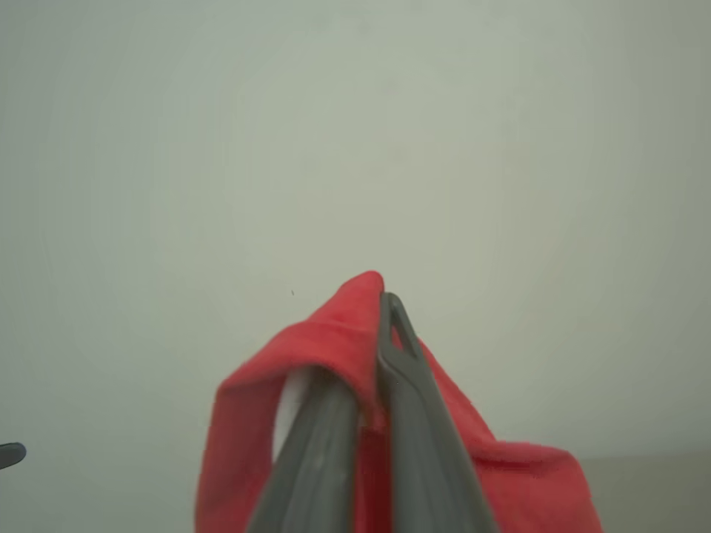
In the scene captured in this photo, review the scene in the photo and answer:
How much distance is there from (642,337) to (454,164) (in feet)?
1.573

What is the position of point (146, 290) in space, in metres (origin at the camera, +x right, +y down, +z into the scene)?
(-0.384, 0.045, 0.691)

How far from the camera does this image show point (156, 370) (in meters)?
0.697

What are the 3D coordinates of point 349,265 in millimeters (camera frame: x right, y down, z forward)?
(-12, -3, 664)

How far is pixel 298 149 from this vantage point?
0.663 metres

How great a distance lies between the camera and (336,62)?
2.126 feet

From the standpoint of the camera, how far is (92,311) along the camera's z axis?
0.702 m

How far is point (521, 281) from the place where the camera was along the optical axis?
0.643 meters

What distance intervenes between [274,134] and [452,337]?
0.484 metres

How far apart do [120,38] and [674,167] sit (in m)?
1.014

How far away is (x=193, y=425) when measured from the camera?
0.693 metres

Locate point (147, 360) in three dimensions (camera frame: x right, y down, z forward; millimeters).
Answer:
(-392, 177, 698)

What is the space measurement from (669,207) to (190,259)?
2.895 ft

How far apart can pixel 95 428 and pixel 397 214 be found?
71.4 cm

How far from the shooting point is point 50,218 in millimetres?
696

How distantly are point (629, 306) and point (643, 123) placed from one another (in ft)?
1.084

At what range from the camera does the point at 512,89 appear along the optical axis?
627 millimetres

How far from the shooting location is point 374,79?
64.6 centimetres
